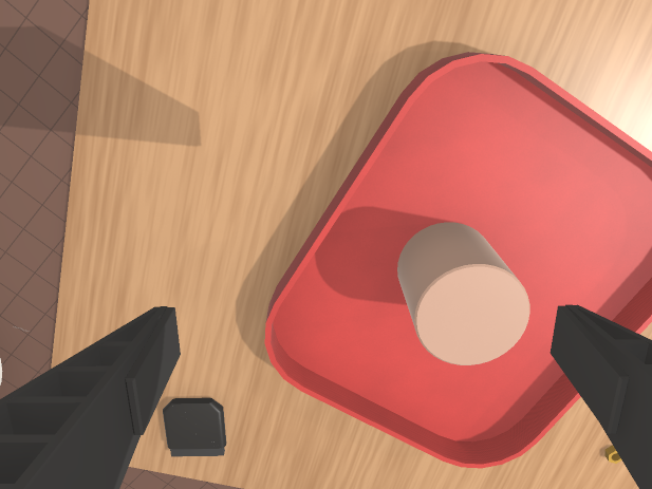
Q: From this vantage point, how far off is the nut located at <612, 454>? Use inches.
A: 13.6 inches
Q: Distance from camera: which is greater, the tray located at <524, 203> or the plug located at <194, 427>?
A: the plug
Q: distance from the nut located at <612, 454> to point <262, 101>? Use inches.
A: 12.1 inches
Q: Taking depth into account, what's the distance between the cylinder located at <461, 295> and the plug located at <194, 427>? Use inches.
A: 7.4 inches
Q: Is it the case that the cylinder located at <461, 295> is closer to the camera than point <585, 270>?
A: yes
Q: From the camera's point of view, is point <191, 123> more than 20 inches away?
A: no
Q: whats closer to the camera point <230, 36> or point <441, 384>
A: point <230, 36>
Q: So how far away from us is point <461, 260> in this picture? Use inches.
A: 9.4 inches
